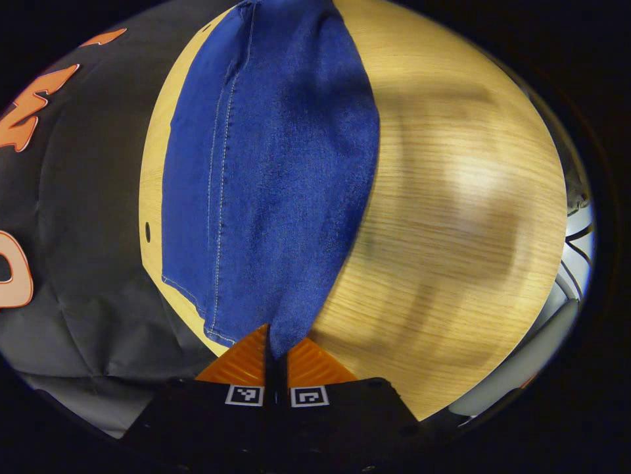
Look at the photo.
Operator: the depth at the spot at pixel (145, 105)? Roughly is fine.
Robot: 44 cm
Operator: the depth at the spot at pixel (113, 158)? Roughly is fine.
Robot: 42 cm
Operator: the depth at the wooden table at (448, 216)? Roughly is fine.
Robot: 9 cm
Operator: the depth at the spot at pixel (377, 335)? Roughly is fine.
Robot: 11 cm
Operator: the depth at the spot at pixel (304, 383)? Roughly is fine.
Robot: 7 cm
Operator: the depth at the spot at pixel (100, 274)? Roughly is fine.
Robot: 41 cm
